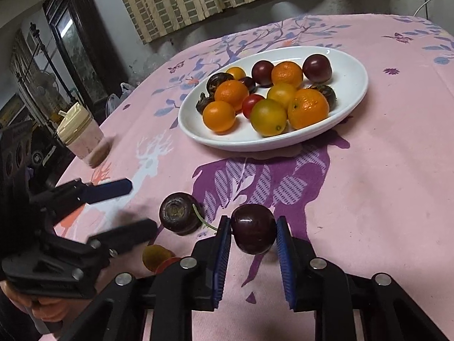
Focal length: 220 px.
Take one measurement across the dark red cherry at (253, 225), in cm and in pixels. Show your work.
Actual size ≈ 2.9 cm
Opposite edges: (250, 203), (257, 254)
Size in pixels = √((257 − 250)² + (254 − 203)²) = 51 px
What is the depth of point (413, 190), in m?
0.140
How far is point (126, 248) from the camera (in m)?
0.124
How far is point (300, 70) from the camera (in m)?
0.267
